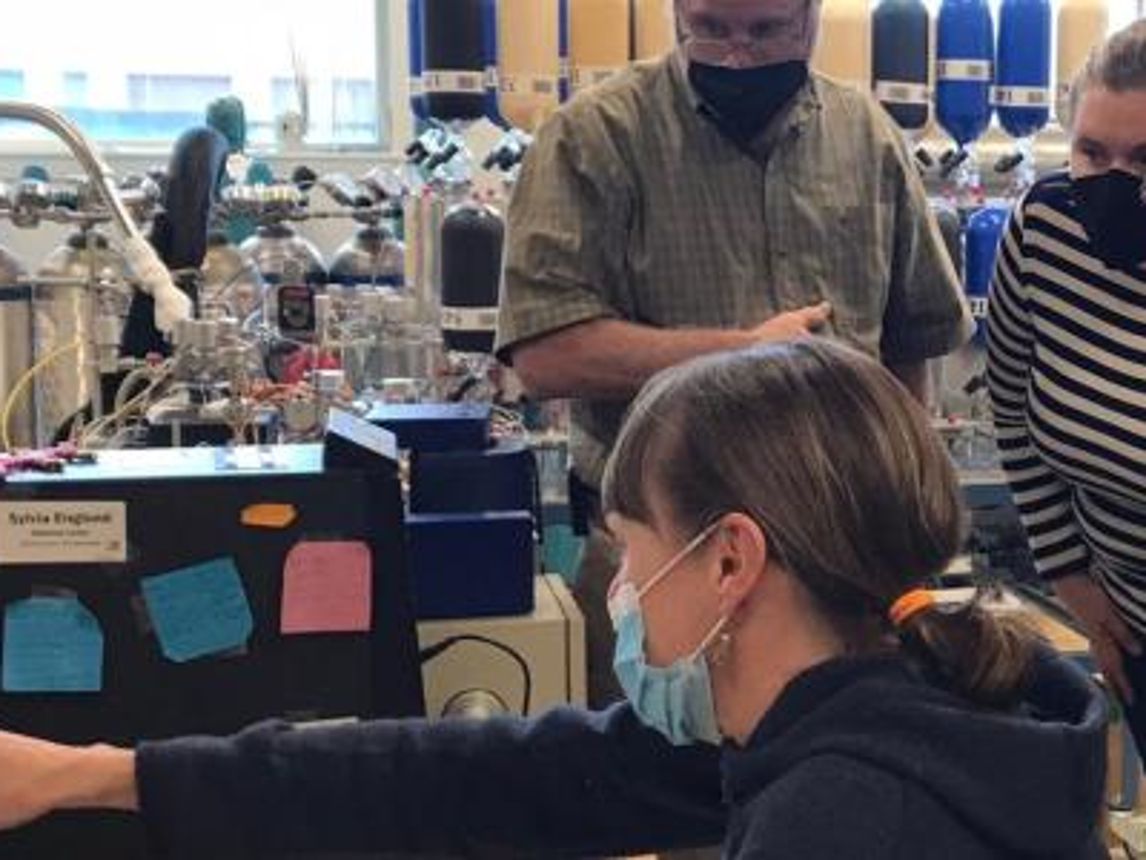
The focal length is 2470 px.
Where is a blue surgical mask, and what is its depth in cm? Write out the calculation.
Pixel: (663, 683)
Edge pixels: (626, 577), (686, 743)
Apparent size = sqrt((686 - 626)**2 + (743 - 577)**2) = 177 px
Actual size ~ 11.0 cm
Depth = focal length * actual size / apparent size = 2470 * 11.0 / 177 = 153.5 cm
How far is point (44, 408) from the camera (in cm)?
264.8
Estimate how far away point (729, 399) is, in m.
1.478
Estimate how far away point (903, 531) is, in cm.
146.5
